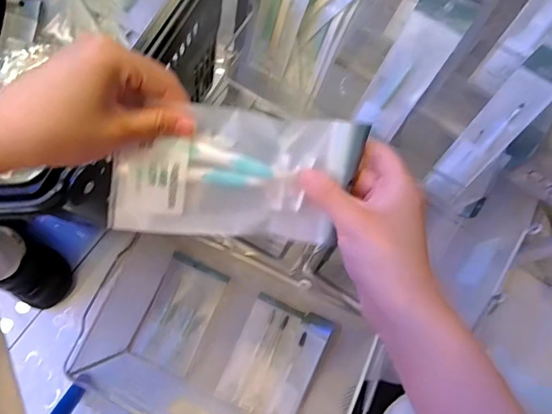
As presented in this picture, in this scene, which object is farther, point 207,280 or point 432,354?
point 207,280

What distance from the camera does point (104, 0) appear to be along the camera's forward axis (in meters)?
0.593

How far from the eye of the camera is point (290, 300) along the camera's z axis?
2.280 ft

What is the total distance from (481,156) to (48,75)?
47.0cm

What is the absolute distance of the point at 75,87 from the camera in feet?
0.676

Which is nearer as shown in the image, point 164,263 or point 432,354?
point 432,354

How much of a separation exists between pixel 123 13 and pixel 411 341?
1.950 ft

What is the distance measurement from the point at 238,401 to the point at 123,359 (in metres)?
0.197

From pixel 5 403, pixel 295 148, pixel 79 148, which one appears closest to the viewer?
pixel 79 148

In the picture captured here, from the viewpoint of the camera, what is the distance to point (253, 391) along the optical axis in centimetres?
66.3

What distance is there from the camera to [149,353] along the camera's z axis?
664mm

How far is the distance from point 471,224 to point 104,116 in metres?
0.711

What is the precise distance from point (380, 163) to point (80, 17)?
0.500 metres

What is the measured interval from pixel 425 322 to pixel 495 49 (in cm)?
40.2

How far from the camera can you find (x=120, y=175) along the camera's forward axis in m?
0.259

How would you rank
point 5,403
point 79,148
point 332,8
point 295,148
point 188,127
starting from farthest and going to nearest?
point 332,8, point 5,403, point 295,148, point 188,127, point 79,148

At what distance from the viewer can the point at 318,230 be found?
12.05 inches

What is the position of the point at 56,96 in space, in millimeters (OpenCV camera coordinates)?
(-110, -55, 201)

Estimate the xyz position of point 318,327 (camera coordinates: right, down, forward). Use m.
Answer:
(0.063, 0.184, 0.642)

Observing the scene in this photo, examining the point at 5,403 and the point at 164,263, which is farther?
the point at 164,263

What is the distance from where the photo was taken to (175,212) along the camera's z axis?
273mm

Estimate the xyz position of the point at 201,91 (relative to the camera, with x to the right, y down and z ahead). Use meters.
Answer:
(-0.126, -0.193, 0.686)

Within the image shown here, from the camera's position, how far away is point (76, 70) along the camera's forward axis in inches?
8.07
